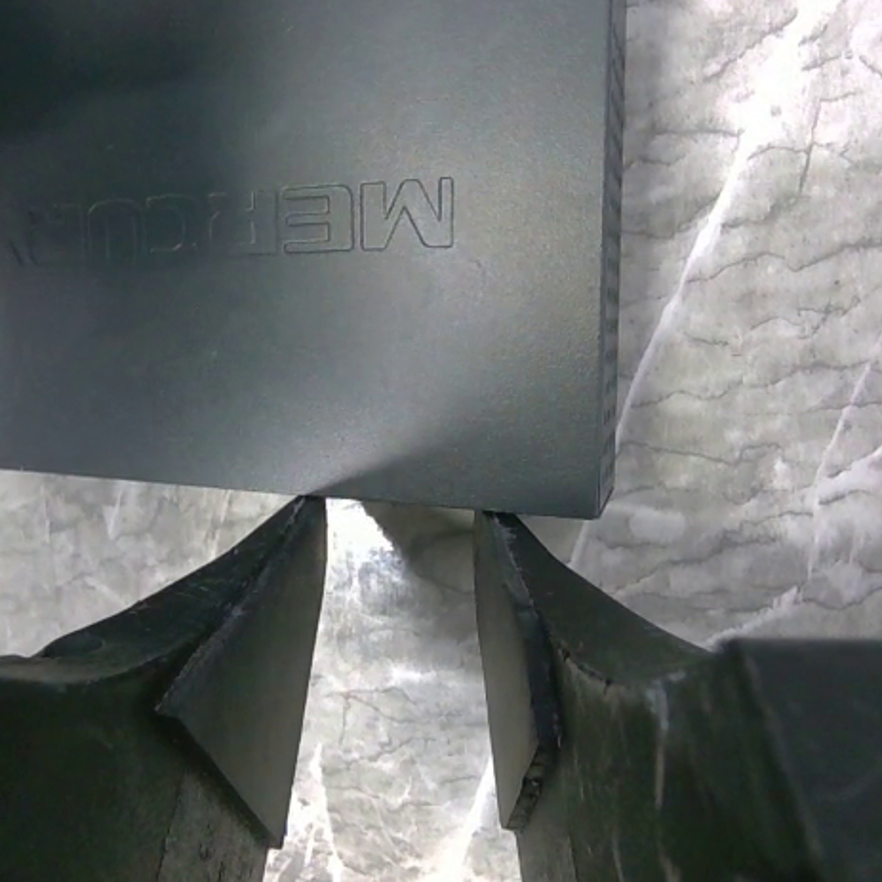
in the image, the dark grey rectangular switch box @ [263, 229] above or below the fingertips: above
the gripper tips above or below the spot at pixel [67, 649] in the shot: above
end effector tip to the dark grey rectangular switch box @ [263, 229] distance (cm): 6.0
